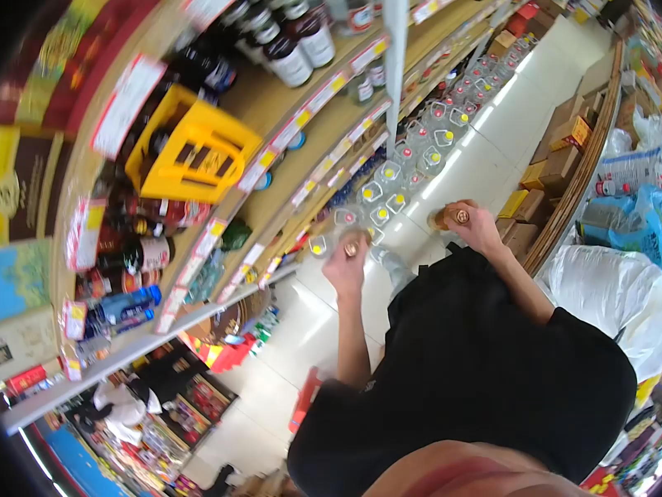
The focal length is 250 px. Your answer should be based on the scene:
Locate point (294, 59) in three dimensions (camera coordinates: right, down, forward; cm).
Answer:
(-6.0, -27.6, 29.4)

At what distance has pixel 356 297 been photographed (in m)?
0.54

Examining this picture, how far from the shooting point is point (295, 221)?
3.337ft

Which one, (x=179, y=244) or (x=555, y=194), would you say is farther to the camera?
(x=555, y=194)

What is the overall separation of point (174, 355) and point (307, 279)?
1.49 meters

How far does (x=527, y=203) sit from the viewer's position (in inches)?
43.21

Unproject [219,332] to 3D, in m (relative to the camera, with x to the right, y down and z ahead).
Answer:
(-0.488, 0.359, 0.980)

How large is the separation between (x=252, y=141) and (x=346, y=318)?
39.7cm

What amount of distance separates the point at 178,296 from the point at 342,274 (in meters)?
0.37

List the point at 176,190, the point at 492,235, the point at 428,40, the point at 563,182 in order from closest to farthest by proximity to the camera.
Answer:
the point at 176,190
the point at 492,235
the point at 428,40
the point at 563,182

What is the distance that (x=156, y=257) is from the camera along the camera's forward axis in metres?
0.41

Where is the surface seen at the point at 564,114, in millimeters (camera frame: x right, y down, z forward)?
(1501, -890, 938)

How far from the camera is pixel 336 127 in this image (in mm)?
651

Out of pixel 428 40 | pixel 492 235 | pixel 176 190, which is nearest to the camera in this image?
pixel 176 190

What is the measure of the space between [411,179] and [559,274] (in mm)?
929

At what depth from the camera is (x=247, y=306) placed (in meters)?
1.06

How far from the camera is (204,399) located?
1.62m

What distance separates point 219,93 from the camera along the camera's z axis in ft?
1.24

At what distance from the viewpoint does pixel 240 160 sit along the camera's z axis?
0.37 m

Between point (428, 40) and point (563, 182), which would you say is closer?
point (428, 40)

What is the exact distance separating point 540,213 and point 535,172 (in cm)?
37.0

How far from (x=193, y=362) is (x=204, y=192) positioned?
2115 mm
